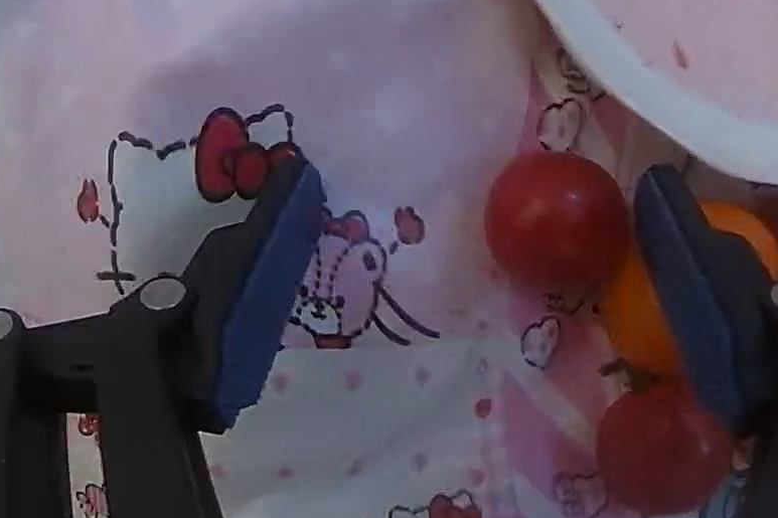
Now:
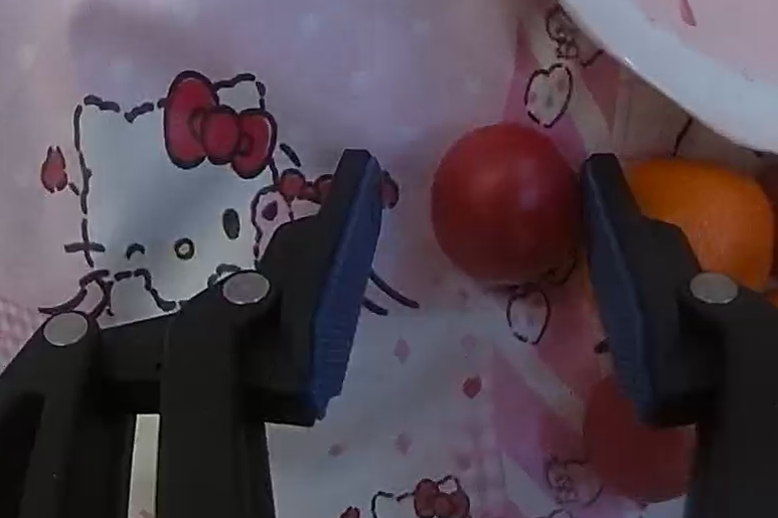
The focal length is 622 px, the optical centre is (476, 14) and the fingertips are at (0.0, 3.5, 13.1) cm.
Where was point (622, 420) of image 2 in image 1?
[635, 437]
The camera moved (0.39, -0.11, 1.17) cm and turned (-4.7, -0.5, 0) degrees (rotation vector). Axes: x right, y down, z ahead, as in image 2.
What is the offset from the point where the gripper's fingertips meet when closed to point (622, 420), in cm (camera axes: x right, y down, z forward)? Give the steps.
Match in image 1: (635, 437)
Lens distortion: too large to triangulate
Estimated depth: about 9.9 cm
Right of the camera: about 2.8 cm
Down from the camera: about 7.8 cm
From the fingertips = (right, down, depth) - fingertips = (2.8, 7.8, 9.9) - (0.0, 3.5, 13.1) = (2.8, 4.3, -3.2) cm
Would closing now pinch that exact spot? no
